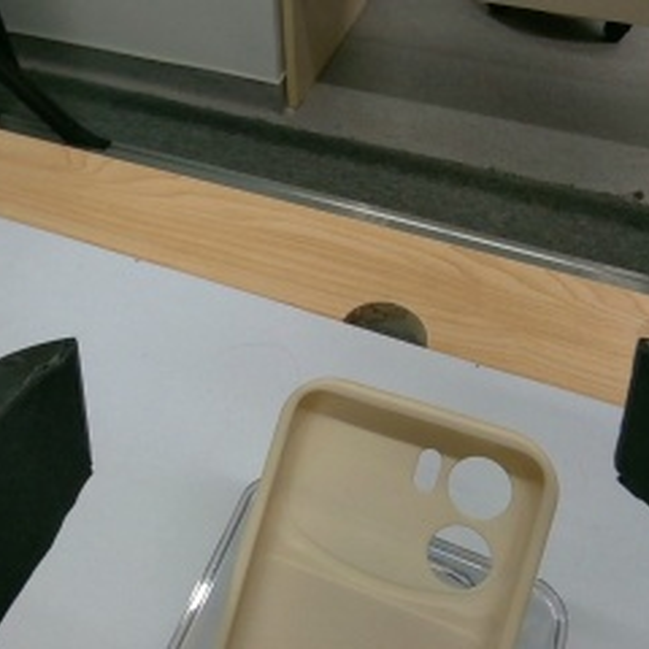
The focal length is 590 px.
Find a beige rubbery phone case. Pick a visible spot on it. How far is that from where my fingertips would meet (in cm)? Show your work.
Where the fingertips would meet: pixel (345, 368), depth: about 11.2 cm
Beige rubbery phone case: pixel (336, 588), depth: about 17.8 cm
Forward = object depth - fingertip depth = 17.8 - 11.2 = 6.6 cm
Right of the fingertips: about 0.3 cm
Down from the fingertips: about 7.2 cm
Straight-line distance = sqrt(forward^2 + right^2 + down^2) = sqrt(6.6^2 + 0.3^2 + 7.2^2) = 9.8 cm
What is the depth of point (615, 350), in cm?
32.1
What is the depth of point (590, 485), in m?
0.259
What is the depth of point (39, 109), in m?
1.406
